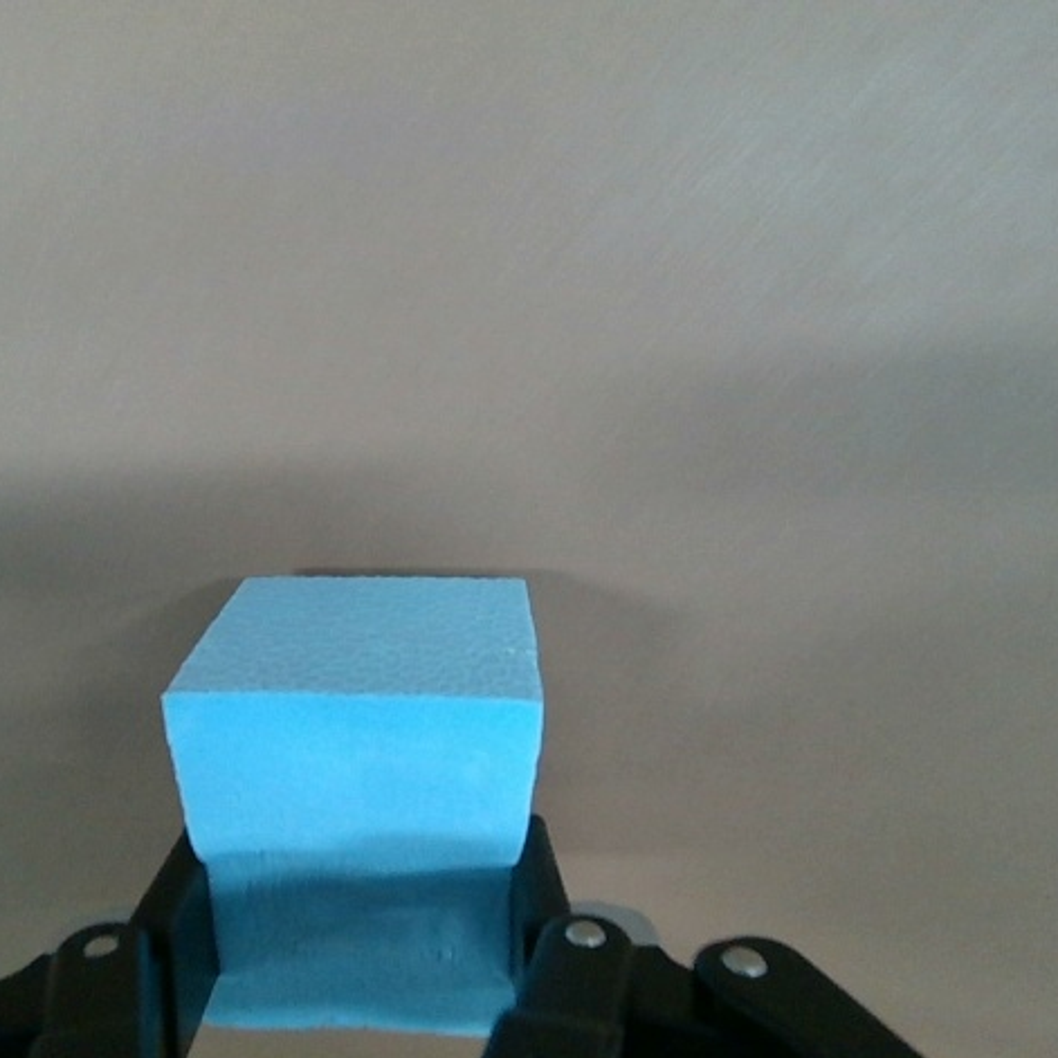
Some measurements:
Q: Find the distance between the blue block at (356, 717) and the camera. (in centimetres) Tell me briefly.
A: From the viewpoint of this photo, the blue block at (356, 717) is 12.2cm away.
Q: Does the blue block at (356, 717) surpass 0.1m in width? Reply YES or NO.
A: NO.
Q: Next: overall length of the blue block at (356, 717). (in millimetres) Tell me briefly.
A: The estimated length of the blue block at (356, 717) is 75mm.
